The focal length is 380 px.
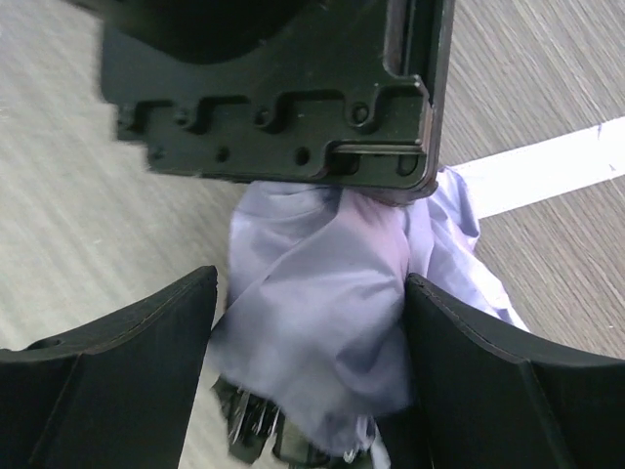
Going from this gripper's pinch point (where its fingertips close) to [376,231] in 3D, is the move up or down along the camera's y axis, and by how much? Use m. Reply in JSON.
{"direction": "up", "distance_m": 0.019}

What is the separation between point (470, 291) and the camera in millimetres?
143

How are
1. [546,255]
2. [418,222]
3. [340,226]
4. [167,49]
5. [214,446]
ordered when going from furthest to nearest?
[546,255]
[214,446]
[418,222]
[340,226]
[167,49]

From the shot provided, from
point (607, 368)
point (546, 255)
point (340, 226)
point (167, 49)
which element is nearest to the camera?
point (607, 368)

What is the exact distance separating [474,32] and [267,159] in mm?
172

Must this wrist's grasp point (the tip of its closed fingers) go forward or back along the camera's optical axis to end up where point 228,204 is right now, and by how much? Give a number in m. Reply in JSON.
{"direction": "forward", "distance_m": 0.029}

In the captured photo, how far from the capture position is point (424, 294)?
0.396 feet

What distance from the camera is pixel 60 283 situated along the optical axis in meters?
0.170

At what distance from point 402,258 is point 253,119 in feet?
0.263

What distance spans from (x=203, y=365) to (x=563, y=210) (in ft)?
0.651

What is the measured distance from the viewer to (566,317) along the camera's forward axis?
199 millimetres

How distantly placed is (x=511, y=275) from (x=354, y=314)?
119 mm

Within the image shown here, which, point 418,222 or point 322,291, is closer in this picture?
point 322,291

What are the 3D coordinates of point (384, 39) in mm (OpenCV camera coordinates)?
(12, -33, 64)

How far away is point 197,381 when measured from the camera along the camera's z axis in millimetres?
130

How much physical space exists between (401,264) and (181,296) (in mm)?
73

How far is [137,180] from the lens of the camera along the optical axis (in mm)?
174

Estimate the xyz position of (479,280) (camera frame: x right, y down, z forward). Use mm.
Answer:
(65, 18, 149)

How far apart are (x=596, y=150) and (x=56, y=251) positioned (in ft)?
0.896

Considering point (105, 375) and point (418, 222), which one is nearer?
point (105, 375)

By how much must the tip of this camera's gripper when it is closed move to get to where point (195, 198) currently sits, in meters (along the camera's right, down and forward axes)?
(-0.052, -0.034, 0.028)

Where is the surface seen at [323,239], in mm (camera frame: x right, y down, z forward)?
(3, 2, 117)

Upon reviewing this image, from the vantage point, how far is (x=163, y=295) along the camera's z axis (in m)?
0.114

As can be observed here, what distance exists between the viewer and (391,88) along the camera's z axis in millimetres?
65

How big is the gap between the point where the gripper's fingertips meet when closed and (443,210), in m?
0.066

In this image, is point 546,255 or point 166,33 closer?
point 166,33

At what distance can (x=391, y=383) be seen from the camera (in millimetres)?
122
